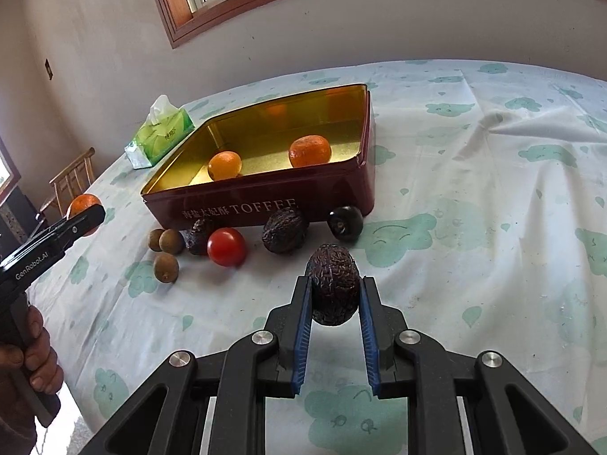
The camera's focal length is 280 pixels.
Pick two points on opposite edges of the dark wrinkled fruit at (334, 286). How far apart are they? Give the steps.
Physical size ≈ 3.9 cm
Edges: (327, 243), (341, 324)
Size in the image = √((341 − 327)² + (324 − 243)²) = 82 px
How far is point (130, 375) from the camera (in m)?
0.142
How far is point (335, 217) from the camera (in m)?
0.190
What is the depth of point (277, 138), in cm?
35.3
